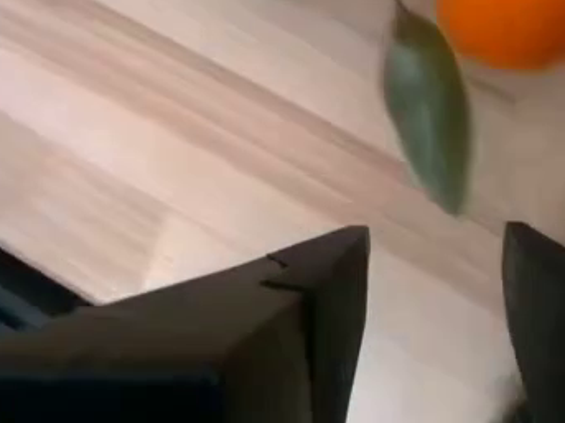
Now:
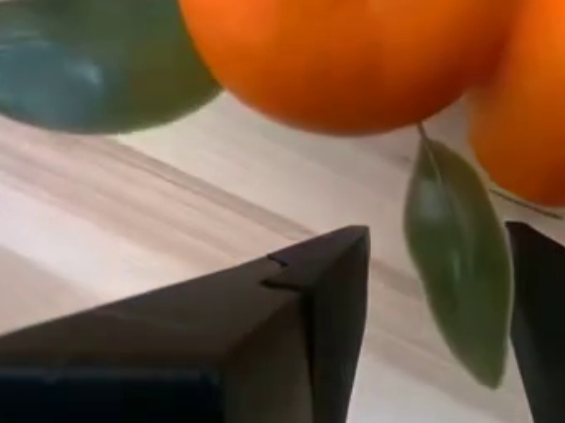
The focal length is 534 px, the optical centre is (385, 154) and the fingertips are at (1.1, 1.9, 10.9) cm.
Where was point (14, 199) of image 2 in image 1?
[2, 58]
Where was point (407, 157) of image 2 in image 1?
[380, 31]
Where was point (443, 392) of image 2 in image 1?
[427, 274]
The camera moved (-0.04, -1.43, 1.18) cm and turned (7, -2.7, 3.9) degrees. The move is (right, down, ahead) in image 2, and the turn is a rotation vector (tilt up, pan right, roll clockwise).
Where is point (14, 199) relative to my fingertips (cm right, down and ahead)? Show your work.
Match in image 1: (2, 58)
Lens distortion: small
Without the rotation = (2, 58) rotated by (-7, 2.7, -3.9) degrees = (40, 150)
Disparity in y = 150 − 199 = -49 px
Pixels from centre = 150 − 154 = -4 px
Depth = (focal length × move down − pixels from centre × move ahead) ÷ disparity = (534 × (-1.43) − (-4) × 1.18) ÷ (-49) = (-763.62 − (-4.72)) ÷ (-49) = -758.9 ÷ (-49) = 15.5 cm
Right of the camera = (x − centre x) × depth ÷ focal length = (14 − 385) × 15.5 ÷ 534 = -10.8 cm
Down from the camera = (y − centre y) × depth ÷ focal length = (199 − 154) × 15.5 ÷ 534 = 1.3 cm
From the fingertips = (right, down, depth) − fingertips = (-10.8, 1.3, 15.5) − (1.1, 1.9, 10.9) = (-11.9, -0.6, 4.6) cm
Would the fingertips close on that exact spot? no
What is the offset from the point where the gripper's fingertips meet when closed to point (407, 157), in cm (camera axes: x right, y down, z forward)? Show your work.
Match in image 1: (380, 31)
Lens distortion: small
Without the rotation = (380, 31) rotated by (-7, 2.7, -3.9) degrees = (399, 98)
Disparity in y = 98 − 157 = -59 px
Pixels from centre = 98 − 154 = -56 px
Depth = (focal length × move down − pixels from centre × move ahead) ÷ disparity = (534 × (-1.43) − (-56) × 1.18) ÷ (-59) = (-763.62 − (-66.08)) ÷ (-59) = -697.54 ÷ (-59) = 11.8 cm
Right of the camera = (x − centre x) × depth ÷ focal length = (407 − 385) × 11.8 ÷ 534 = 0.5 cm
Down from the camera = (y − centre y) × depth ÷ focal length = (157 − 154) × 11.8 ÷ 534 = 0.1 cm
From the fingertips = (right, down, depth) − fingertips = (0.5, 0.1, 11.8) − (1.1, 1.9, 10.9) = (-0.6, -1.8, 0.9) cm
Would the fingertips close on that exact spot? maybe
